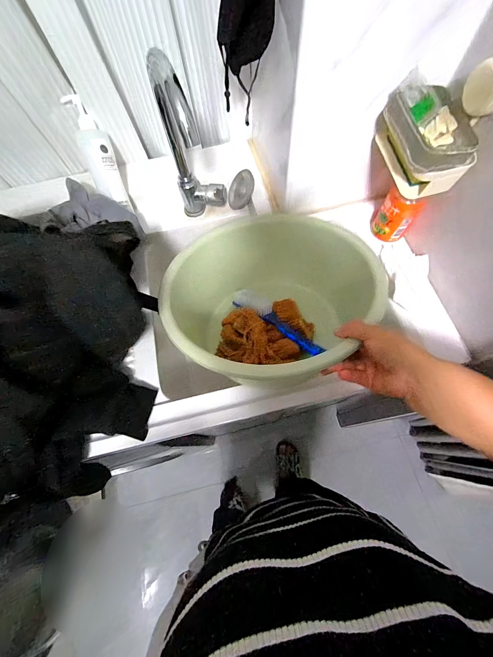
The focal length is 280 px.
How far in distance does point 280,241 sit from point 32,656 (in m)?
1.32

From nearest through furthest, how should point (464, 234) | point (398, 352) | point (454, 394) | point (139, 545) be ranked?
point (454, 394) < point (398, 352) < point (464, 234) < point (139, 545)

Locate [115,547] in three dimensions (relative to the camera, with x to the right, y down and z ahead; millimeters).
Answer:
(-568, 951, 1235)

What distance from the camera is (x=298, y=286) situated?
611mm

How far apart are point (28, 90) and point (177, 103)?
1.229ft

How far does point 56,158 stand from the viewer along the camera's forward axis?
63.1 cm

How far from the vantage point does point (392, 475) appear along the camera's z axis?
1.23 meters

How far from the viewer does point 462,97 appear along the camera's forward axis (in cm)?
38.2

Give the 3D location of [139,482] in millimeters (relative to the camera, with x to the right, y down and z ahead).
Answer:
(-523, 748, 1386)

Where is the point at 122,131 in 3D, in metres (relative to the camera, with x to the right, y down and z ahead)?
(-0.264, -0.420, 0.606)

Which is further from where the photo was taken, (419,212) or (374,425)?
(374,425)

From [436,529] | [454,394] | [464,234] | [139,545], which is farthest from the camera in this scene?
[139,545]

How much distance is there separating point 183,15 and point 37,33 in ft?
0.81

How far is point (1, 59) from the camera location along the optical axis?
1.528 ft

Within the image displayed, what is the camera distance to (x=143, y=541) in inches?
51.08

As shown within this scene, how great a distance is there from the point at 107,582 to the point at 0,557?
62.9 cm

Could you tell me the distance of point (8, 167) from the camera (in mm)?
621

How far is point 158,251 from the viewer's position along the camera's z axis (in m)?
0.65

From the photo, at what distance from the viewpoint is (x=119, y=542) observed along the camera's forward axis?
124.8cm

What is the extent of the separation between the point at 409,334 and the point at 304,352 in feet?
0.68

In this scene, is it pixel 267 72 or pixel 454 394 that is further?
pixel 267 72

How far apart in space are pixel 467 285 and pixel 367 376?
0.939 feet

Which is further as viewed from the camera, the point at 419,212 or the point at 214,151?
the point at 214,151
